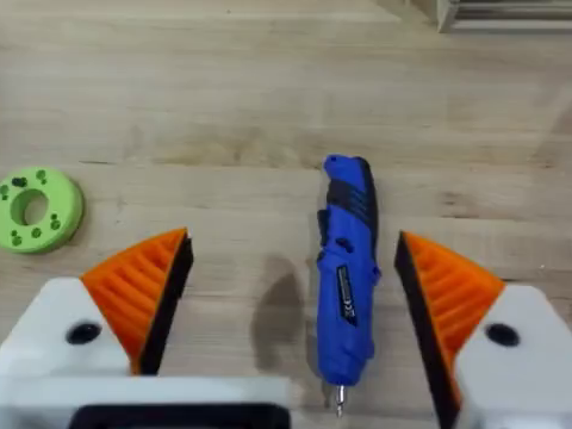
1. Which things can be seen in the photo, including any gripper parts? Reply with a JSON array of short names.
["blue and black electric screwdriver", "green ring-shaped disc with holes", "two orange, black and white gripper fingers", "slatted object at the top right edge"]
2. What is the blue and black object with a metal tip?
It is an electric screwdriver.
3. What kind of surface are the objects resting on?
They are resting on a light wooden surface.
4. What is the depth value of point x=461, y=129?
448 millimeters
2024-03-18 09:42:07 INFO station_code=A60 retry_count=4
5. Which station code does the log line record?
The log line records station code A60.
